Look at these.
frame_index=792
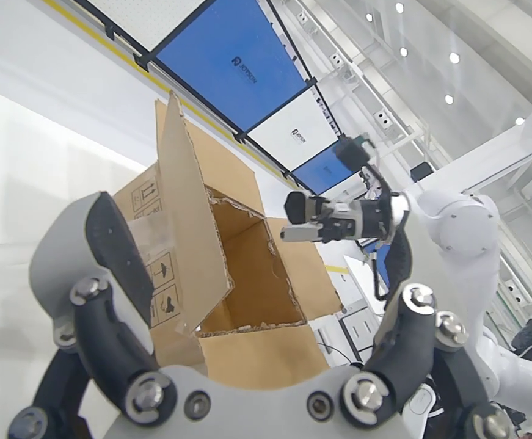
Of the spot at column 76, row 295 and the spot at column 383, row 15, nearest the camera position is the spot at column 76, row 295.
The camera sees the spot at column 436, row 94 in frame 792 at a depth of 5.96 m.
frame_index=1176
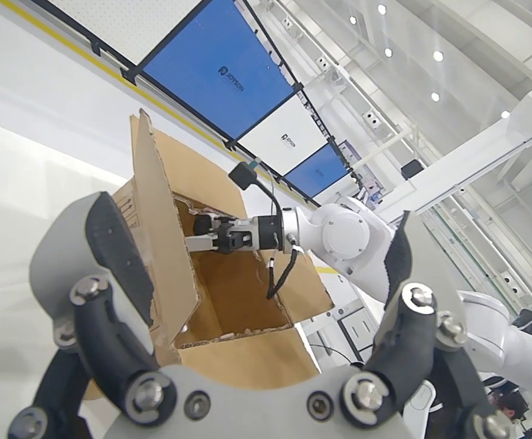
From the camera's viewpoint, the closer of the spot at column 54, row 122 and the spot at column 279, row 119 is the spot at column 54, row 122.
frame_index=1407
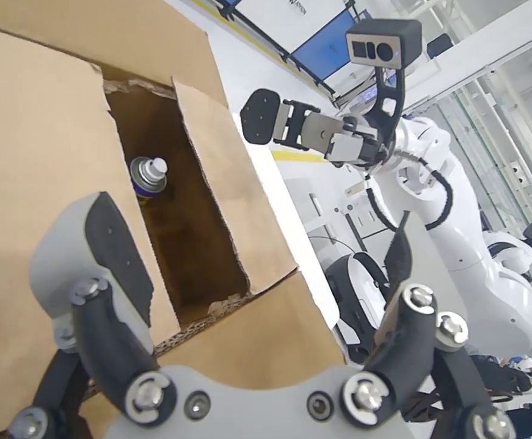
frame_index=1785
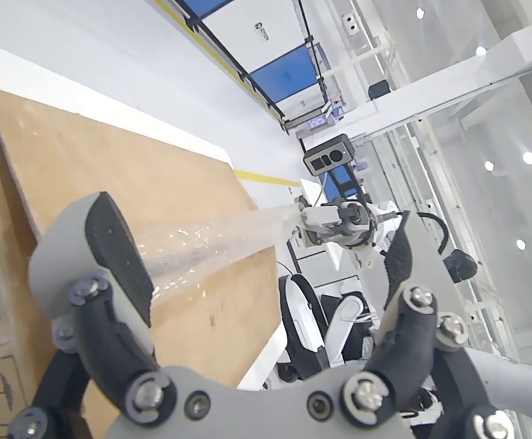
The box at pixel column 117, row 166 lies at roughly 0.21 m from the camera.
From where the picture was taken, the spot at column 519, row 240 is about 5.37 m away.
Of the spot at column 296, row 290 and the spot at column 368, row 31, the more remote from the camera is the spot at column 368, row 31.
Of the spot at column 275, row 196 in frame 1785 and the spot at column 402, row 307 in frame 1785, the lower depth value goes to the spot at column 402, row 307 in frame 1785.
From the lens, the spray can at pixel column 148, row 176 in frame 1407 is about 0.29 m away.
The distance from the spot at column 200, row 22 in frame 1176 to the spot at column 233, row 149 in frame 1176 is 1.54 m.
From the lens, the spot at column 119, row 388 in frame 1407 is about 0.07 m away.
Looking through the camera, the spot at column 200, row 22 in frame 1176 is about 2.16 m away.
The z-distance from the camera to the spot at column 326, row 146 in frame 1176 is 4.21 m.
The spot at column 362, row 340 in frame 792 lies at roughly 3.05 m from the camera.
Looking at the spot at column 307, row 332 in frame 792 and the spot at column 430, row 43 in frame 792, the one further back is the spot at column 430, row 43 in frame 792.
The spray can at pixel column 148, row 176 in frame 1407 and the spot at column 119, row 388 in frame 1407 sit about 0.26 m from each other.
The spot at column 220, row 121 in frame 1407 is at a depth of 0.36 m.
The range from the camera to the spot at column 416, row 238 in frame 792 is 0.11 m.
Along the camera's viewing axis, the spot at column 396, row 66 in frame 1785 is 5.69 m out.
